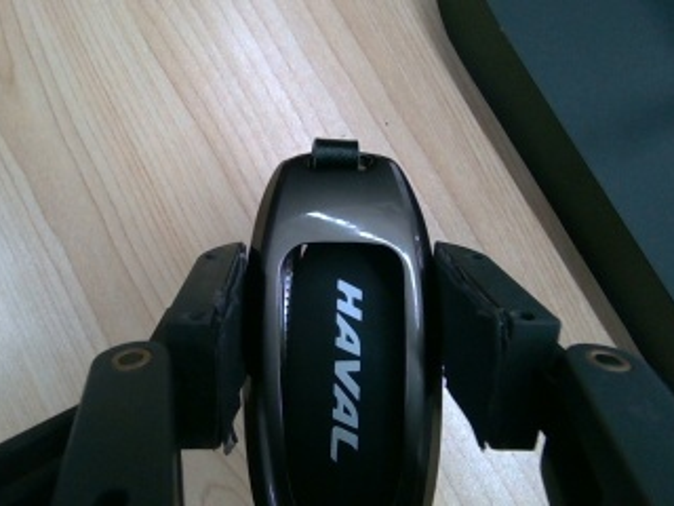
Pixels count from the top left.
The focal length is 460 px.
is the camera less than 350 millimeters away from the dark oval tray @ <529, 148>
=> Yes.
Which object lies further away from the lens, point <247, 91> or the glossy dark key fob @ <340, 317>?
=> point <247, 91>
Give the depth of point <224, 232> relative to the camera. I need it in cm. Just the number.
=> 17.1
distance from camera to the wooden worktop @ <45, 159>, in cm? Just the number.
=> 16.5
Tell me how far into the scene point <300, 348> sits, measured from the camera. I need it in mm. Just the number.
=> 89
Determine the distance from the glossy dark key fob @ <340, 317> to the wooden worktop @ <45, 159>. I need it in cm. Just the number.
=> 14.3
